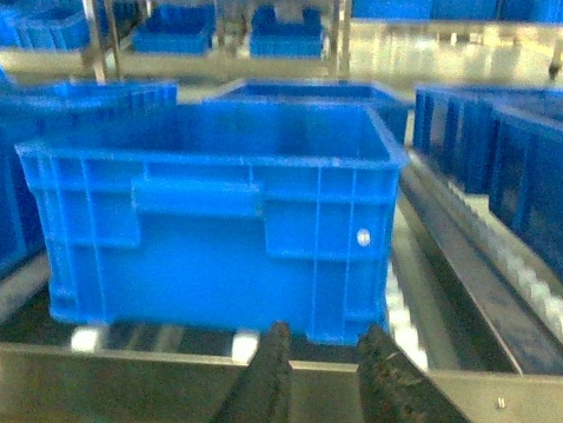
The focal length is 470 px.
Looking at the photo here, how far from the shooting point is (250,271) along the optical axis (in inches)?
15.68

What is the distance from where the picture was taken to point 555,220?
1.922 ft

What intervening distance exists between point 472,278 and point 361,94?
0.766m

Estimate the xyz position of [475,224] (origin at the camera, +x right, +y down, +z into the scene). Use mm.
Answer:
(280, 19, 683)

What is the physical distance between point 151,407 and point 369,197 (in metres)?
0.241

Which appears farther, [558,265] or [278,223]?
[558,265]

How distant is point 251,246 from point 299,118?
43.1 centimetres

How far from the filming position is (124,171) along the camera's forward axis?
377mm

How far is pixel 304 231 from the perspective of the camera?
37.8 cm

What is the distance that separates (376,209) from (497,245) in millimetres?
334

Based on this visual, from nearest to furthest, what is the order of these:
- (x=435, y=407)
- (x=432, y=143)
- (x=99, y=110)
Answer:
(x=435, y=407), (x=99, y=110), (x=432, y=143)

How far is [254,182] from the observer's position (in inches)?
14.47

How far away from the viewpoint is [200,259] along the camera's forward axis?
40.0cm

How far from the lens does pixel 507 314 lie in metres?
0.449

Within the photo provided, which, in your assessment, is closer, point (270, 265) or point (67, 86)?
point (270, 265)

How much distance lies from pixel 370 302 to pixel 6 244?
423 mm

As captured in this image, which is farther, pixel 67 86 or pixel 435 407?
pixel 67 86

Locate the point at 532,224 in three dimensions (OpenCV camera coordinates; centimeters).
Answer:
(34.6, 1.8, 65.0)

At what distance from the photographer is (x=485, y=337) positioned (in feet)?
1.417

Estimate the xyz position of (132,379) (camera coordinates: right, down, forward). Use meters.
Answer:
(-0.118, 0.133, 0.365)

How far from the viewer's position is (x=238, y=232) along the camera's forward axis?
0.385 meters

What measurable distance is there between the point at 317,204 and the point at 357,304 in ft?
0.316

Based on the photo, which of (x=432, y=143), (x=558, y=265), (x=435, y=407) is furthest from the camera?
(x=432, y=143)
